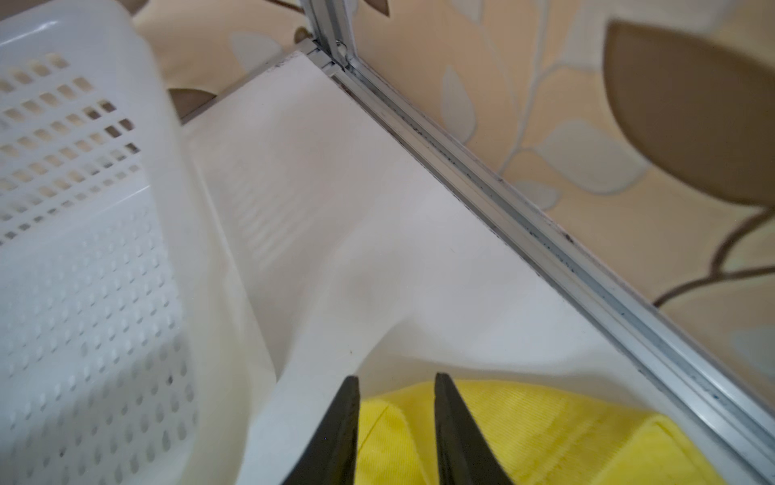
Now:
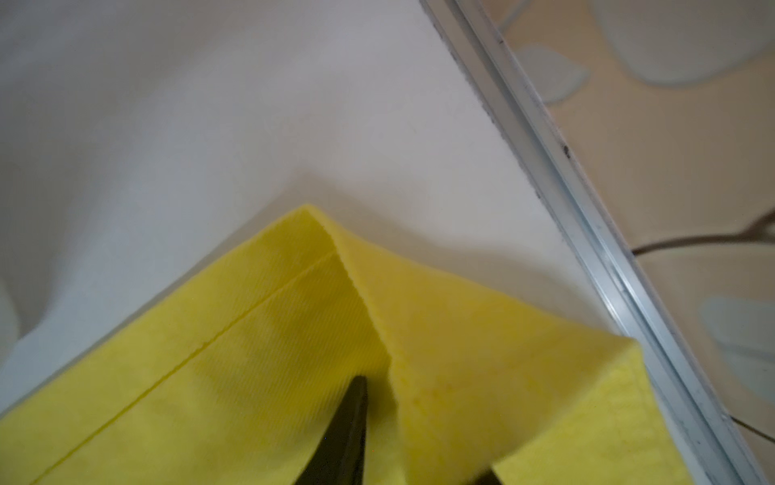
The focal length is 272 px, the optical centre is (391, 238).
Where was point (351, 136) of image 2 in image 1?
[413, 260]
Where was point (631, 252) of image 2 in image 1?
[653, 305]
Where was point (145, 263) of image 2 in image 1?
[316, 347]
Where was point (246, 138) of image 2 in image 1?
[359, 273]
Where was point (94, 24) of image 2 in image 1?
[289, 235]
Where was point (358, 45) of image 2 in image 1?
[409, 212]
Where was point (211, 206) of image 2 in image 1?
[345, 312]
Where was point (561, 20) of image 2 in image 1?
[530, 161]
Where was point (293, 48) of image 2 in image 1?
[377, 222]
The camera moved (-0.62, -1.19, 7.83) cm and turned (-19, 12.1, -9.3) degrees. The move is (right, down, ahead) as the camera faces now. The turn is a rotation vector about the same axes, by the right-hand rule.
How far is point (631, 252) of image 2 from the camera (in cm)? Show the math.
Match in image 1: (653, 305)
Lens distortion: small
Without the rotation = (653, 305) rotated by (19, -12.1, 9.3) degrees = (548, 240)
Shift in x = 548 - 631 = -83 px
Pixels from centre = 548 - 391 = 157 px
Depth = (focal length * move right - pixels from centre * move ahead) / shift = (272 * (-0.62) - 157 * 7.83) / (-83) = (-168.64 - 1229.31) / (-83) = -1397.95 / (-83) = 16.8 cm
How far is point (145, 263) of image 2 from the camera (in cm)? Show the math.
Match in image 1: (316, 347)
Lens distortion: small
Without the rotation = (316, 347) rotated by (19, -12.1, 9.3) degrees = (247, 238)
Shift in x = 247 - 145 = 102 px
Pixels from centre = 247 - 391 = -144 px
Depth = (focal length * move right - pixels from centre * move ahead) / shift = (272 * (-0.62) - (-144) * 7.83) / 102 = (-168.64 - (-1127.52)) / 102 = 958.88 / 102 = 9.4 cm
